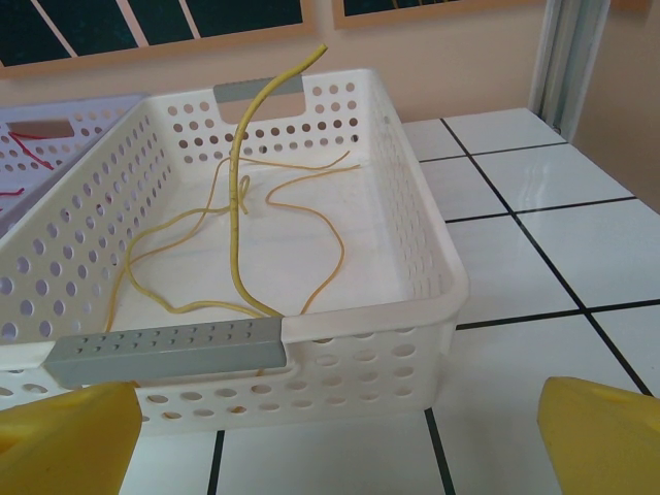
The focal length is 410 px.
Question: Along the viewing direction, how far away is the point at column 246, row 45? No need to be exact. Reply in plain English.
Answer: The depth is 42 centimetres.

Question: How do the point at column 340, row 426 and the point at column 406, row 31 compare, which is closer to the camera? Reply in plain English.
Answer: The point at column 340, row 426 is nearer the lens.

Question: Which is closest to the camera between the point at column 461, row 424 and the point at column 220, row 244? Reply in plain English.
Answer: The point at column 461, row 424 is nearer the lens.

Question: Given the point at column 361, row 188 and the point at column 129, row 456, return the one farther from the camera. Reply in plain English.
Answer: Probably the point at column 361, row 188.

